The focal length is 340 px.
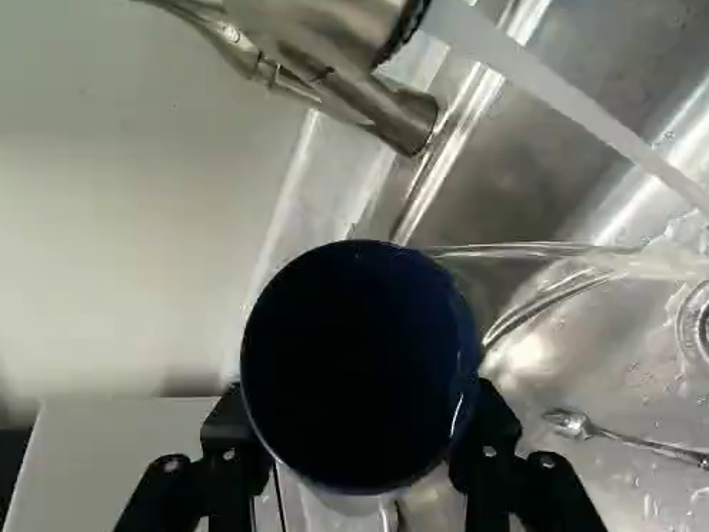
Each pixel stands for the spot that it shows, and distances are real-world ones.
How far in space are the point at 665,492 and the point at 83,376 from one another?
0.75 metres

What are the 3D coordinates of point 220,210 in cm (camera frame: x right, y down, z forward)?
(-16.9, -6.8, 44.4)

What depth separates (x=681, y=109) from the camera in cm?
32.6

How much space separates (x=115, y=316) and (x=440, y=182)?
47.0 centimetres

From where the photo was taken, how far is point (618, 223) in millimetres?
364

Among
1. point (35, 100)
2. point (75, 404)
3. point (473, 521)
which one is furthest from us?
point (75, 404)

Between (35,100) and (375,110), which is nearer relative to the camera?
(375,110)

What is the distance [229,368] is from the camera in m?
0.58

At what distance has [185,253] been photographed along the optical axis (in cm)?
46.0

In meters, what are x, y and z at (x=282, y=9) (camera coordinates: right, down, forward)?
(-0.022, -0.078, 0.114)

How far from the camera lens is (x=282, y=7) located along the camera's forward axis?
0.372 ft

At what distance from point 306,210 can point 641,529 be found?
1.604 feet

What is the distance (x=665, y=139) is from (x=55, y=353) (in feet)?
2.58

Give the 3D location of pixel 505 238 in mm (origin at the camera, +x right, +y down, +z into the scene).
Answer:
(169, -30, 388)

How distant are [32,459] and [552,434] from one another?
23.83 inches

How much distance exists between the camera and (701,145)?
0.32 meters

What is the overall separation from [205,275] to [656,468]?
56.1 centimetres

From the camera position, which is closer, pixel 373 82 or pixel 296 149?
pixel 373 82

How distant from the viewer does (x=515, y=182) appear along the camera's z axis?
351 mm

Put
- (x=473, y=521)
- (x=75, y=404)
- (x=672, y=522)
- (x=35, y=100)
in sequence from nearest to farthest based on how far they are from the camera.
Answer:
1. (x=473, y=521)
2. (x=672, y=522)
3. (x=35, y=100)
4. (x=75, y=404)

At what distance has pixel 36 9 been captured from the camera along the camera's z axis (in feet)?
0.98

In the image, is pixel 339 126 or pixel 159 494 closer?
pixel 159 494

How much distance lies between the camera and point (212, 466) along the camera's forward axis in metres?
0.11
